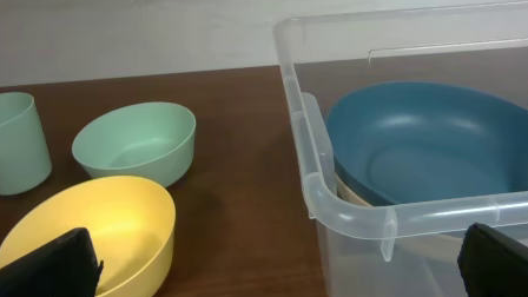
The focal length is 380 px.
The yellow bowl near (x=120, y=205) lies, in relation to the blue bowl near (x=435, y=142), on the left side of it in the image.
Looking at the image, the blue bowl near (x=435, y=142) is positioned relative to the yellow bowl near (x=120, y=205) in this vertical direction: up.
